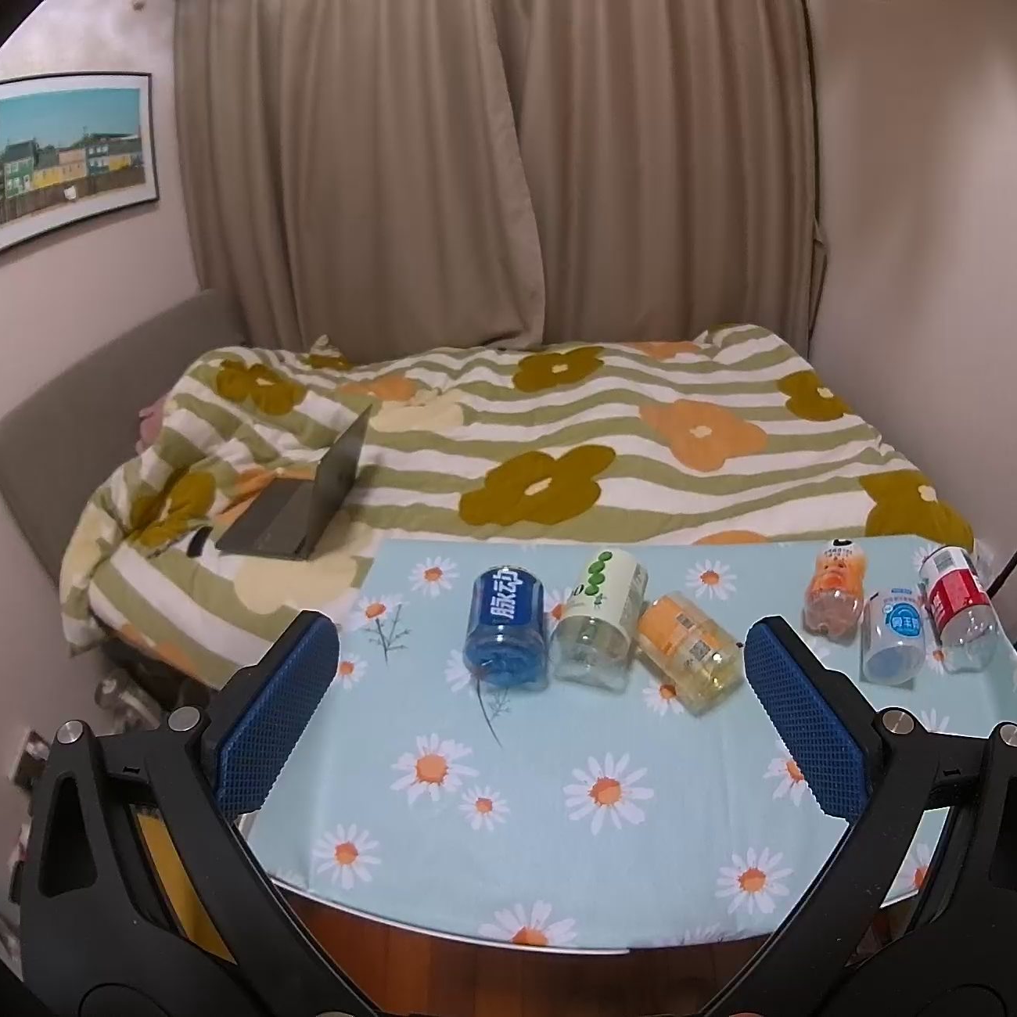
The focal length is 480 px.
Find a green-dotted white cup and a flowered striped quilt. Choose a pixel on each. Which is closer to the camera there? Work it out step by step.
Green-dotted white cup: pixel (598, 630), depth ~ 36.4 cm
Flowered striped quilt: pixel (548, 437), depth ~ 106.0 cm
Comparison: 36.4 < 106.0
Closer to the camera: green-dotted white cup
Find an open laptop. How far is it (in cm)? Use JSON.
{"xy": [297, 509], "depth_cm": 91.0}
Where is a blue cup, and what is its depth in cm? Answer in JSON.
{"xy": [507, 636], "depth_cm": 35.6}
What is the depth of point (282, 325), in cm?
151.8
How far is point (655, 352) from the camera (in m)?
1.457
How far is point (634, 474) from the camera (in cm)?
88.6
